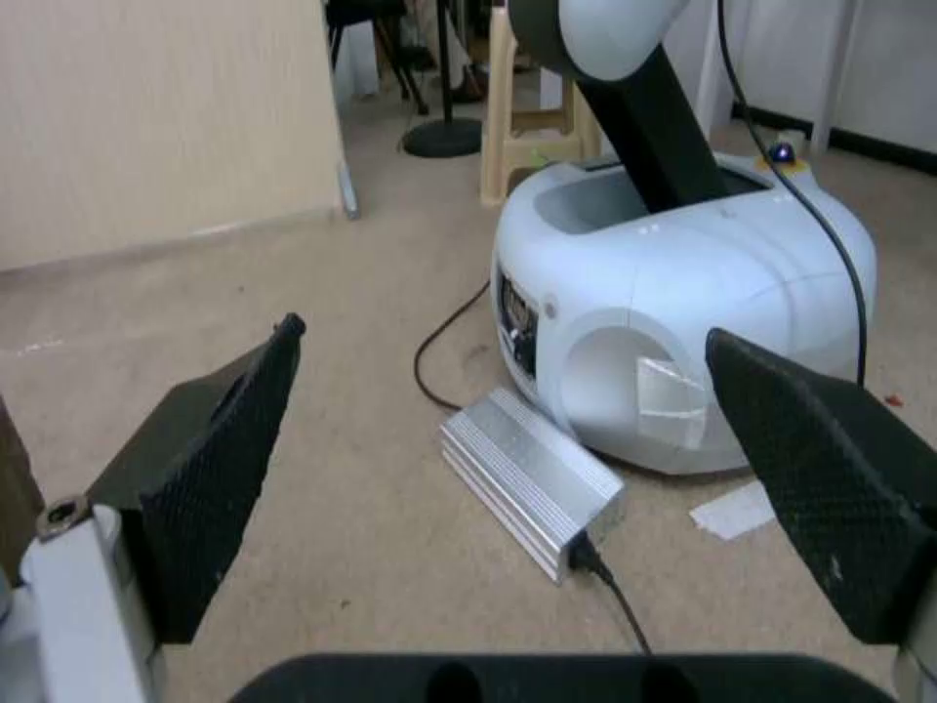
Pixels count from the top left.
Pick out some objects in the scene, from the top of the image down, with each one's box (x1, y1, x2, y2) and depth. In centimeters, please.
beige plastic stool: [480, 7, 600, 206], 137.3 cm
black round stand base: [402, 118, 481, 158], 187.8 cm
white mobile robot base: [491, 157, 876, 474], 57.4 cm
silver metal power adapter: [441, 389, 625, 584], 58.9 cm
white paper piece: [690, 481, 775, 541], 58.2 cm

